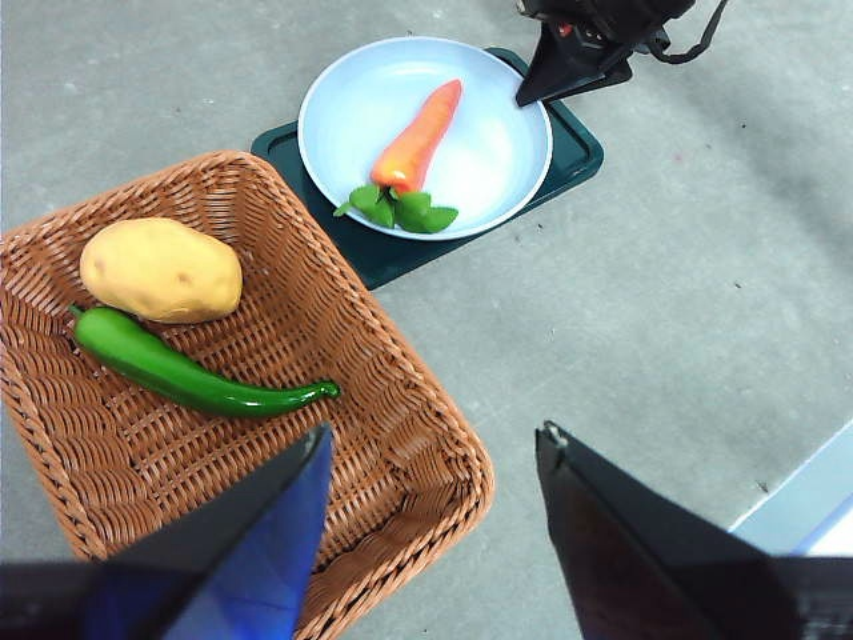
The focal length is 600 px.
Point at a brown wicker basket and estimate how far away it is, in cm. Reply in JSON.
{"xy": [125, 460], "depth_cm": 34.8}
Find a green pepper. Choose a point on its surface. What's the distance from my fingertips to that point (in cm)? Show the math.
Where the fingertips would meet: at (436, 443), depth ≈ 13.3 cm
Green pepper: at (108, 334), depth ≈ 35.9 cm
Forward = object depth - fingertip depth = 35.9 - 13.3 = 22.6 cm
Right of the fingertips ≈ -19.3 cm
Down from the fingertips ≈ -1.9 cm
Distance = sqrt(forward^2 + right^2 + down^2) = sqrt(22.6^2 + (-19.3)^2 + (-1.9)^2) = 29.8 cm
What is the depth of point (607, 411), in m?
0.424
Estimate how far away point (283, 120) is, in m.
0.511
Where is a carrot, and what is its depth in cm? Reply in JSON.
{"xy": [401, 167], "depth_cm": 43.7}
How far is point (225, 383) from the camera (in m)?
0.362
